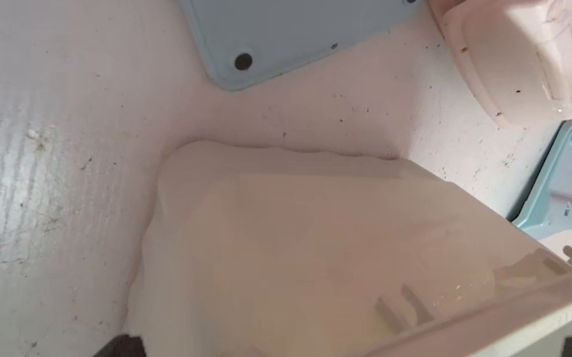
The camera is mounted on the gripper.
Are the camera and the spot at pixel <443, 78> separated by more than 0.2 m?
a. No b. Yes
b
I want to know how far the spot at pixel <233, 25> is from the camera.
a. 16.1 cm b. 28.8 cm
a
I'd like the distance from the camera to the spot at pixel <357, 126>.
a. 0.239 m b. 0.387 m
a
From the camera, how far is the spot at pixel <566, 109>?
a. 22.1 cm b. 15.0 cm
a
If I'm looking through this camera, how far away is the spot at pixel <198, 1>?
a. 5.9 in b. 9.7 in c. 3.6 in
a
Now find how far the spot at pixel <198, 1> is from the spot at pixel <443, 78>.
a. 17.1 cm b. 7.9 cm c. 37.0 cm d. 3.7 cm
a
